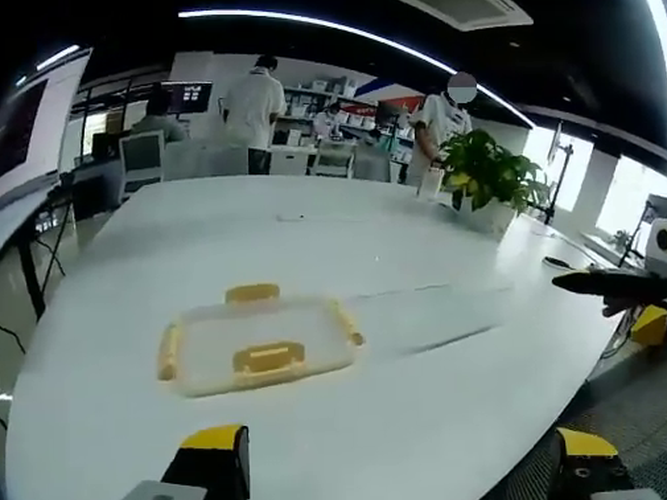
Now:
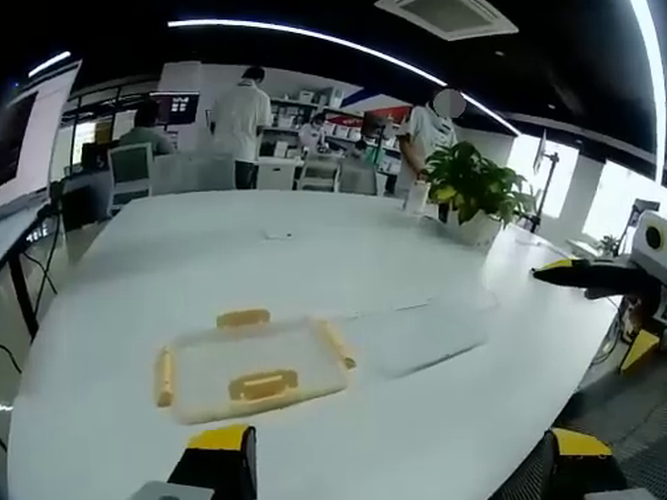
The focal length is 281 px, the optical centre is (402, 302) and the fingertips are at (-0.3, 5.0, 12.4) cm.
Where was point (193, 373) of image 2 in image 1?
[199, 346]
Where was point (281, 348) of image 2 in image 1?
[290, 323]
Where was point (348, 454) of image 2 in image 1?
[352, 432]
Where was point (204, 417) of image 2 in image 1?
[207, 390]
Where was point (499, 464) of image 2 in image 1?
[508, 455]
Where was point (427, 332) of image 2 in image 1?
[438, 313]
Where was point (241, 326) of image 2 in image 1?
[250, 301]
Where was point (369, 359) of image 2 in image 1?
[378, 336]
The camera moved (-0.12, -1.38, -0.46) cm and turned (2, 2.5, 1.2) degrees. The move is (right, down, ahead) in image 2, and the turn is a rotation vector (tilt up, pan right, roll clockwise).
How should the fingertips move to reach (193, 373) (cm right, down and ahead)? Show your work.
Match in image 1: (199, 346)
Lens distortion: too large to triangulate
Depth ≈ 20.8 cm
Right of the camera ≈ -20.1 cm
Down from the camera ≈ 6.8 cm
From the fingertips = (right, down, depth) - fingertips = (-20.1, 6.8, 20.8) - (-0.3, 5.0, 12.4) = (-19.8, 1.8, 8.4) cm
Would the fingertips close on that exact spot? no
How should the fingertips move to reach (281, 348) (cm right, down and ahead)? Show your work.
Match in image 1: (290, 323)
Lens distortion: too large to triangulate
Depth ≈ 27.9 cm
Right of the camera ≈ -12.9 cm
Down from the camera ≈ 4.9 cm
From the fingertips = (right, down, depth) - fingertips = (-12.9, 4.9, 27.9) - (-0.3, 5.0, 12.4) = (-12.6, -0.1, 15.5) cm
Would the fingertips close on that exact spot? no
